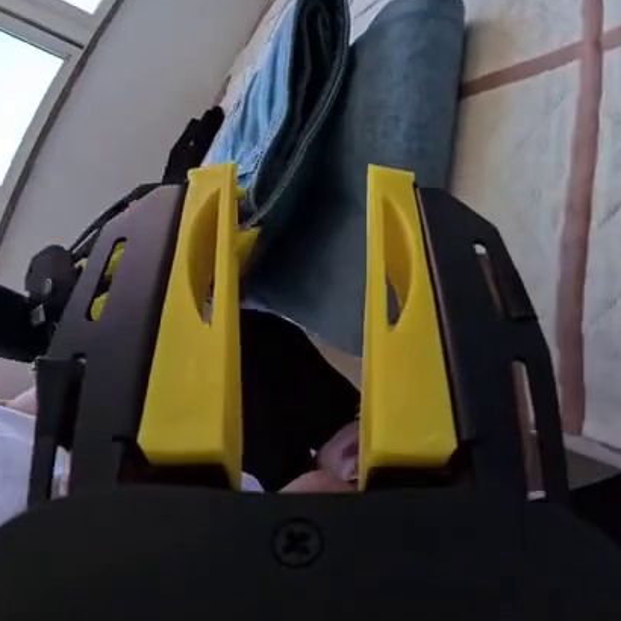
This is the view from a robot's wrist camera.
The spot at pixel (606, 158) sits 4.6 in from the camera.
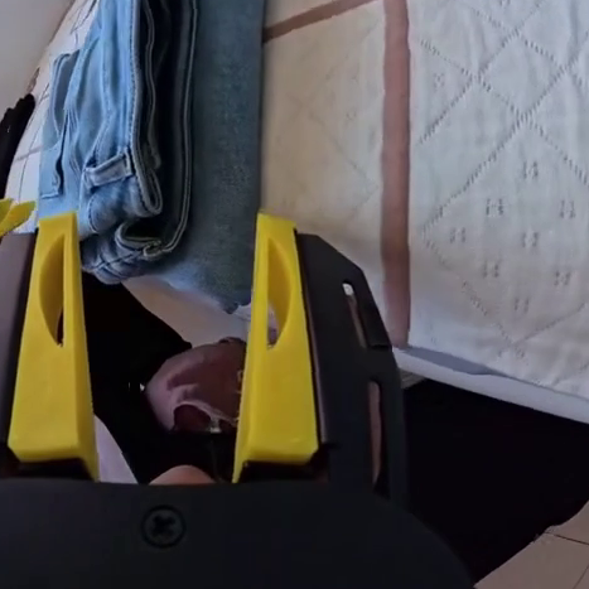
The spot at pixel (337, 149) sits 5.4 in from the camera.
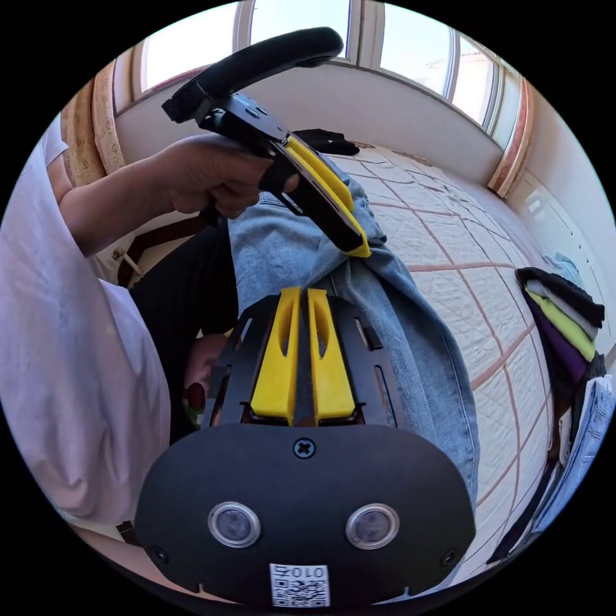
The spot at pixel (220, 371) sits 2.8 in from the camera.
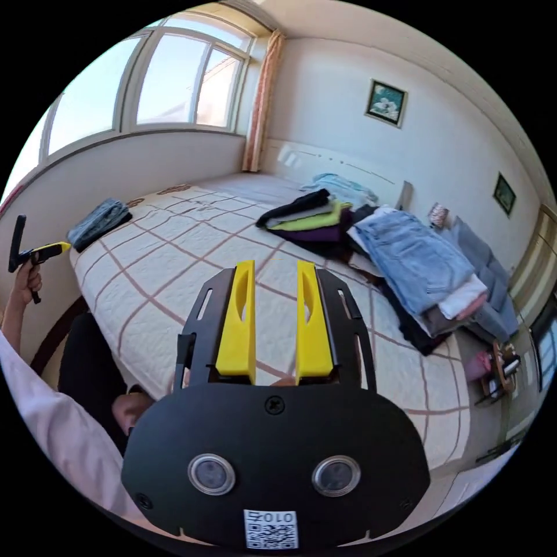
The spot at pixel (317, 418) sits 1.6 in from the camera.
